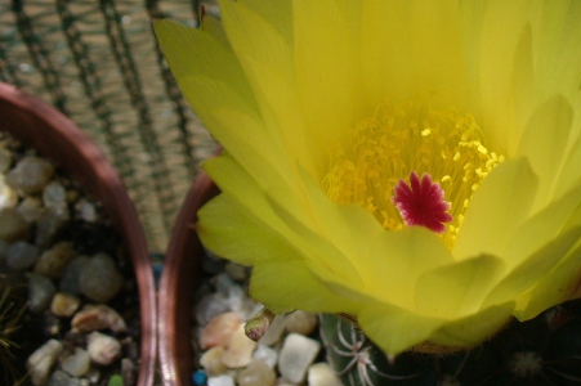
(1) Distance of the red stigma from the lens?
Solution: 17 centimeters
(2) When you look at this picture and think about how far things are from the camera, which would you say is nearer, the small stone at 98,319 or the spot at pixel 468,317?
Solution: The spot at pixel 468,317
(3) How long would a straight line from the red stigma at 421,202 to the small stone at 98,319 be?
Solution: 6 centimeters
(4) Is the yellow stamen less than 12 centimeters from the camera?
Solution: No
(5) What depth would a depth sensor at the camera report for the spot at pixel 541,124?
Solution: 15 centimeters
(6) How far from the camera would you say the spot at pixel 478,308 is?
Solution: 15 centimeters
